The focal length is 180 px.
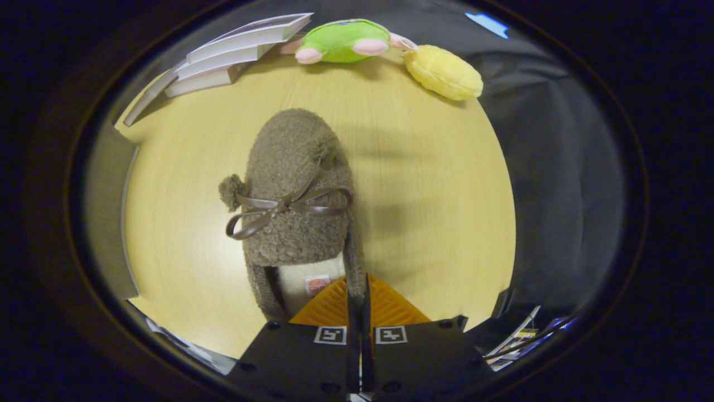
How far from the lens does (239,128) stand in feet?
0.534

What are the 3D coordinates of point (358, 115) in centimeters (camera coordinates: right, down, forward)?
(-0.3, -13.9, 21.1)

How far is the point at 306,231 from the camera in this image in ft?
0.329

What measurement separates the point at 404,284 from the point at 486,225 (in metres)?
0.170

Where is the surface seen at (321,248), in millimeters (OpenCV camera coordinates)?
(-23, 27, 102)

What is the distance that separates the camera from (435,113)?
0.846 ft

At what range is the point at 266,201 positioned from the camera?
0.097m

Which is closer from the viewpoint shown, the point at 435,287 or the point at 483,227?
the point at 435,287

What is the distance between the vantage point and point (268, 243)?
93 millimetres

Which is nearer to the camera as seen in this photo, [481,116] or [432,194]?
[432,194]

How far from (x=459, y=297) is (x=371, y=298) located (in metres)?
0.181

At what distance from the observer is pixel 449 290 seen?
0.198m

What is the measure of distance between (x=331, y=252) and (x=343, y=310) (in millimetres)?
41

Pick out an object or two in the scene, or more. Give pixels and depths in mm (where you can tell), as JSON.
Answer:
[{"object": "wooden table", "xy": [435, 184], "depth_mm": 219}, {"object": "yellow plush", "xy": [444, 72]}, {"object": "green plush toy", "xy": [343, 40]}, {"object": "fuzzy brown shoe", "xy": [298, 195], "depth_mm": 102}]

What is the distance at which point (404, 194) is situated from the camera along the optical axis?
0.666ft

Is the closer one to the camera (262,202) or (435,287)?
(262,202)

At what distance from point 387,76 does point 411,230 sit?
1.039 feet

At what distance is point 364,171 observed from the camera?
195 millimetres
